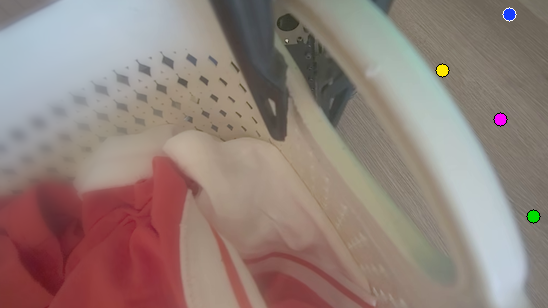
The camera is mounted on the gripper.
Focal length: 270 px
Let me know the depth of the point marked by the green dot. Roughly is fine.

The depth is 13 in.

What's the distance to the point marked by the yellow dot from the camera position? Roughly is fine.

Its depth is about 16 in.

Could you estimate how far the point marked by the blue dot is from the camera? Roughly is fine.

Estimated at 17 in.

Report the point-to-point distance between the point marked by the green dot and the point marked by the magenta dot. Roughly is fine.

6 in

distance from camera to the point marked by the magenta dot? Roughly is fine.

Roughly 15 in.

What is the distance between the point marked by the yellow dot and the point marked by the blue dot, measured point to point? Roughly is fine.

Somewhere around 7 in.

